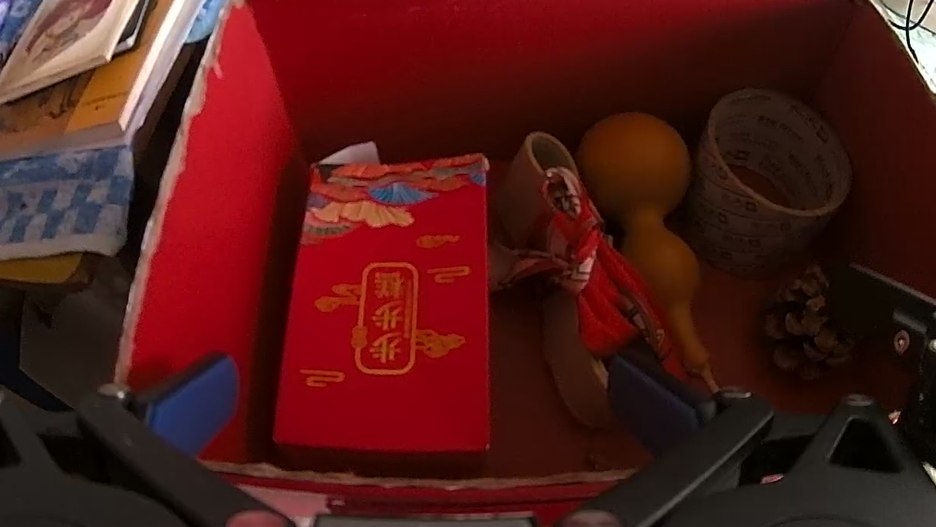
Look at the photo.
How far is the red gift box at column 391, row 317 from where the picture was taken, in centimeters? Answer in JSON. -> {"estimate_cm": 21.6}
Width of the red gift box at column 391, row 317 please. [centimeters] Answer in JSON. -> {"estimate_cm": 7.8}
